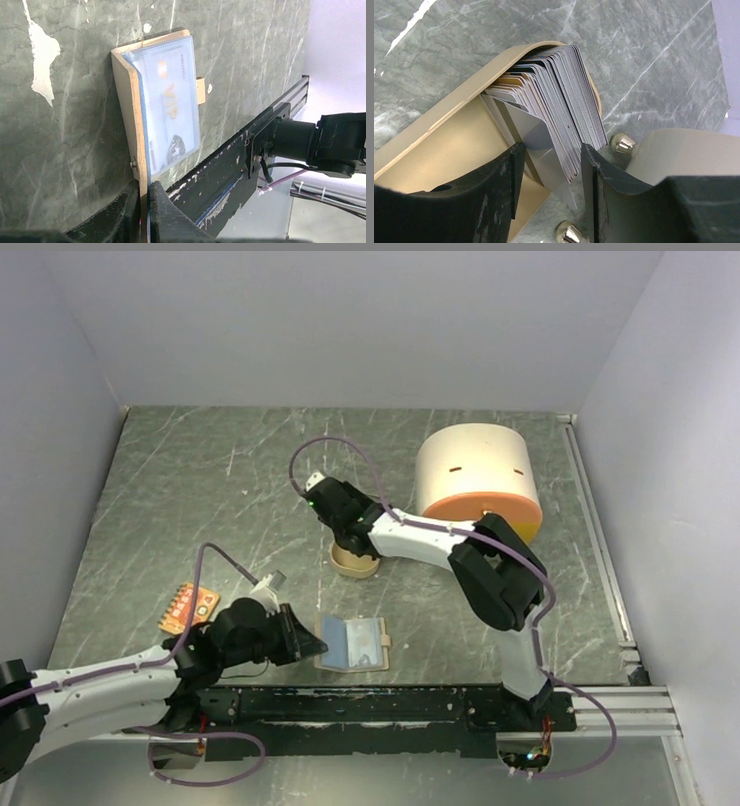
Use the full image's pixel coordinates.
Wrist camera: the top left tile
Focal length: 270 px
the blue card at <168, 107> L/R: right
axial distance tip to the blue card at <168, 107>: 7.6 centimetres
